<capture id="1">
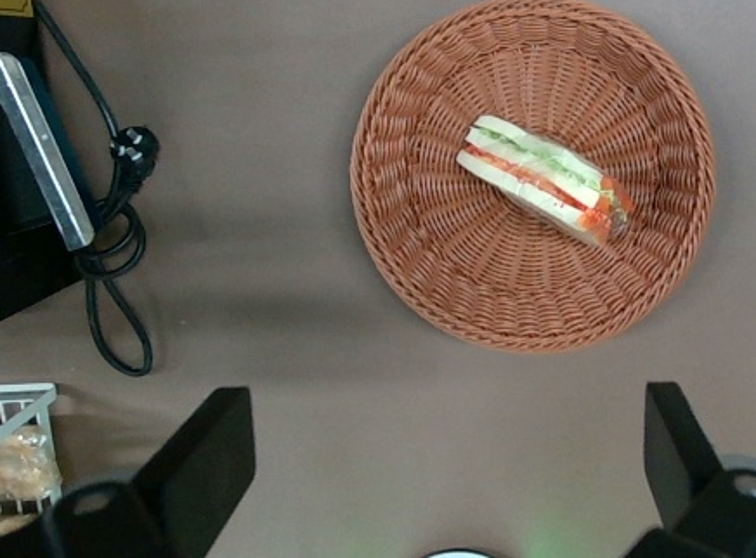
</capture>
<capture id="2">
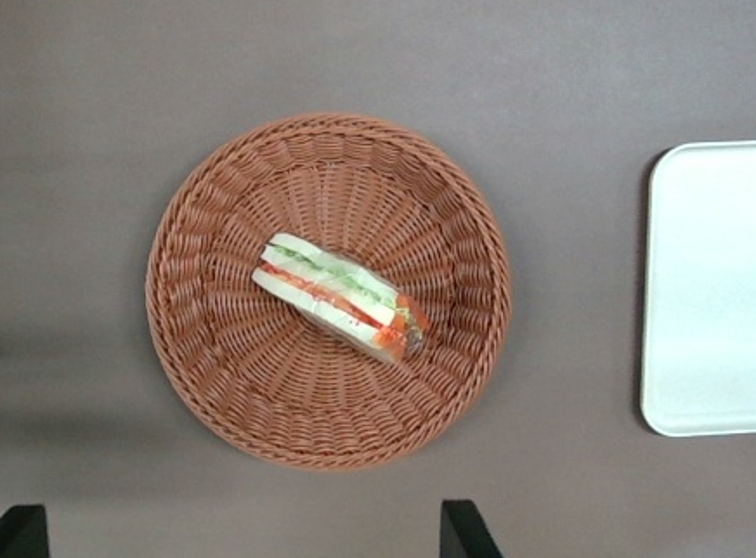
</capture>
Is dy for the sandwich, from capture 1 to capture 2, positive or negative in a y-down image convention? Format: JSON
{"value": "positive"}

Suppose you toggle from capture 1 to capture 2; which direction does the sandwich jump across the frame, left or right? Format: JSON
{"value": "left"}

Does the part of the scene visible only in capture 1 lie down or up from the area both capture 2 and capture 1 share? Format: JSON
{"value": "down"}

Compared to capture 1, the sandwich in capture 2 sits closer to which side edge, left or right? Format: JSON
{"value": "left"}

